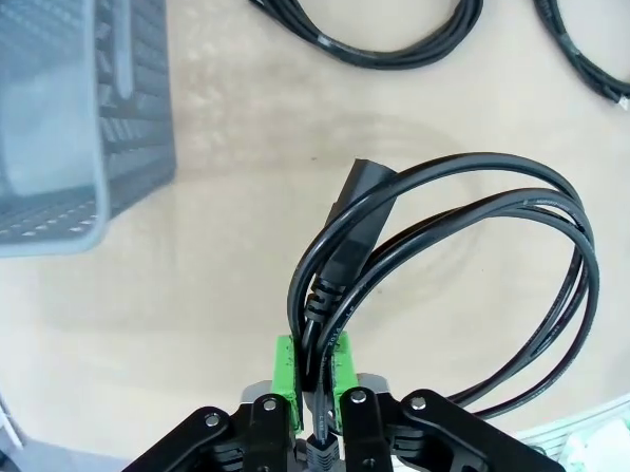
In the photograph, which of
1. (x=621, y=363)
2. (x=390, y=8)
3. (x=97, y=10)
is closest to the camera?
(x=97, y=10)

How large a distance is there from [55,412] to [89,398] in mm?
74

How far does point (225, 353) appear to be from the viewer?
0.32m

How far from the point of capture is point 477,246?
29.2 centimetres

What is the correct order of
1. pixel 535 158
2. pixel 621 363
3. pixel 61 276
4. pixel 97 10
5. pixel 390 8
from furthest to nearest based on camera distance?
1. pixel 621 363
2. pixel 61 276
3. pixel 535 158
4. pixel 390 8
5. pixel 97 10

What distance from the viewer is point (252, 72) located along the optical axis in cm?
25.1

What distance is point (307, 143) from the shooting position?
0.27 meters

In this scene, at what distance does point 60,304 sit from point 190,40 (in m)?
0.26

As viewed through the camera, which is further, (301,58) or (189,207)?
(189,207)

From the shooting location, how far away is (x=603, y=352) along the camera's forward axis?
0.33 metres

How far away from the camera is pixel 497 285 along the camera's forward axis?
0.30 m

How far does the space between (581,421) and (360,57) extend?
0.76 metres

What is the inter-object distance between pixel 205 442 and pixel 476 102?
27.6 cm

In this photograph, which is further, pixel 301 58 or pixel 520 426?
pixel 520 426

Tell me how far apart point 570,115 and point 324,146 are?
0.21 meters

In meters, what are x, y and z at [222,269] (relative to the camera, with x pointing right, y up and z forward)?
(-0.073, -0.026, 0.293)

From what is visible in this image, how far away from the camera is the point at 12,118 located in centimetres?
24.6

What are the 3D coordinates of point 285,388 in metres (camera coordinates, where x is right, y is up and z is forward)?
(-0.009, -0.045, 0.107)

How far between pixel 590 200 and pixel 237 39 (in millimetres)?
325

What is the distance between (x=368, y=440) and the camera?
8.0 centimetres

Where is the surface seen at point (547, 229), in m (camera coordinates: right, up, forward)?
(0.201, 0.006, 0.289)

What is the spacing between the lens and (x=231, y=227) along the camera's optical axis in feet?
0.93

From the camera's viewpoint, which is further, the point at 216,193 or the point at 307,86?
the point at 216,193
